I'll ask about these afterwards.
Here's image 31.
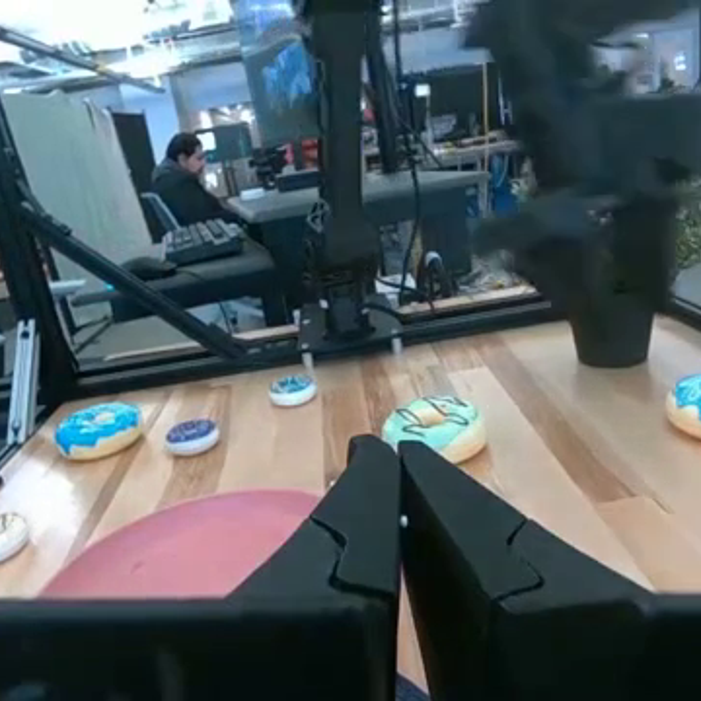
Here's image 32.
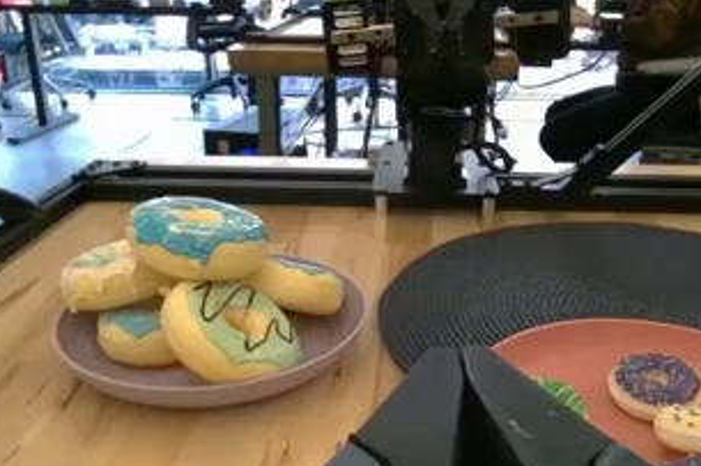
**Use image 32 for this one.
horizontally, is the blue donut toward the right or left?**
Left

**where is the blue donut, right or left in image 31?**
Left

